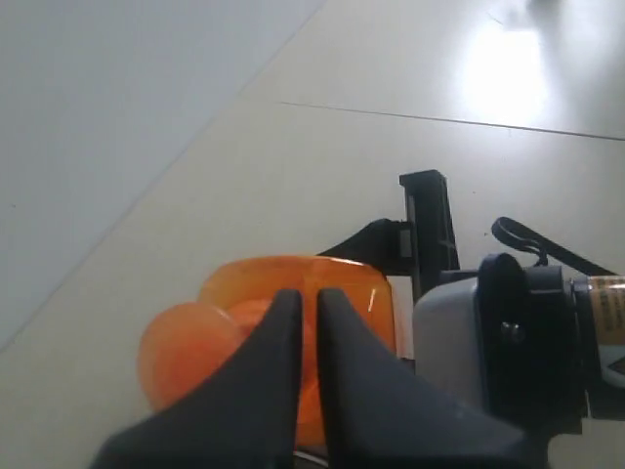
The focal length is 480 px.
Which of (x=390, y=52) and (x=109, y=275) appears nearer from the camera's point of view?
(x=109, y=275)

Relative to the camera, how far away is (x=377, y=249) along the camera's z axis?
0.794ft

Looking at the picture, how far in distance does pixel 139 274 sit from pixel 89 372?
0.11 m

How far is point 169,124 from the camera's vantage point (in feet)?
1.98

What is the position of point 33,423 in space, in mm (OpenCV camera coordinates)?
(-227, 172, 397)

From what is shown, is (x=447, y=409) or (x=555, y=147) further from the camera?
(x=555, y=147)

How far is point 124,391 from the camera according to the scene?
40.4 cm

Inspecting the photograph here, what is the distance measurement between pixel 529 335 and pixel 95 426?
0.35m

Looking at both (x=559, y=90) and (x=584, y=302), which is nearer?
(x=584, y=302)

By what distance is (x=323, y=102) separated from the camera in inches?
27.34

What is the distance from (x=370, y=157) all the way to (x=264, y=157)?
13.6 cm

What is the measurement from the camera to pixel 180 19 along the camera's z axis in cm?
58.1

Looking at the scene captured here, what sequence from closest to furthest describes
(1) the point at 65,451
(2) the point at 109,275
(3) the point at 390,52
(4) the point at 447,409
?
(4) the point at 447,409, (1) the point at 65,451, (2) the point at 109,275, (3) the point at 390,52

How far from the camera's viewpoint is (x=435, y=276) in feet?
0.78

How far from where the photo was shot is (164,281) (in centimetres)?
48.6

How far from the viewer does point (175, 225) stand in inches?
21.45

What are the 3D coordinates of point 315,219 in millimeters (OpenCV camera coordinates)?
(6, 7, 521)

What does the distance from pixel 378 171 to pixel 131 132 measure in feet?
0.94

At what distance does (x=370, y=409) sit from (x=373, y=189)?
0.48 metres

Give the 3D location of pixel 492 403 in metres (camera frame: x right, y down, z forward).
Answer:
(0.062, 0.065, 0.166)

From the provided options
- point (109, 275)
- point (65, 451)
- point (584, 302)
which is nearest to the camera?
point (584, 302)

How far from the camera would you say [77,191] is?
0.50m

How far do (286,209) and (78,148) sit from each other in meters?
0.22
